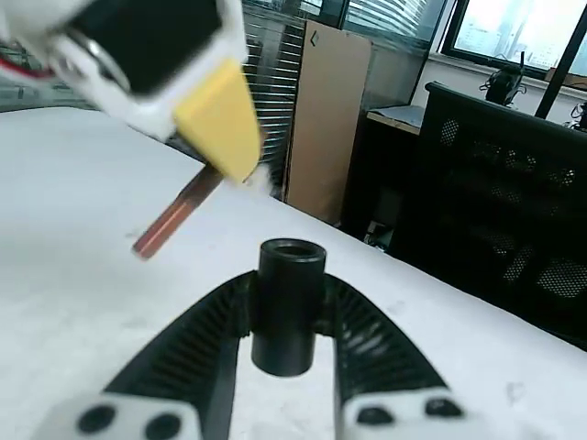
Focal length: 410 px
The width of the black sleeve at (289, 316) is 2.1 cm.
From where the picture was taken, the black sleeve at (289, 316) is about 11.7 cm away.
